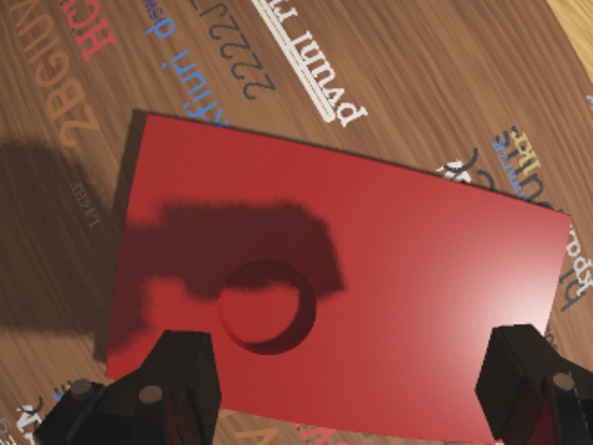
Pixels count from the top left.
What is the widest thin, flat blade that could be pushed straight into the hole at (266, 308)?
Approx. 3 cm
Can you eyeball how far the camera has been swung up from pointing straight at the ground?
Approx. 2°
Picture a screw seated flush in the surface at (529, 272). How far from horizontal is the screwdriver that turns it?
Approx. 90°
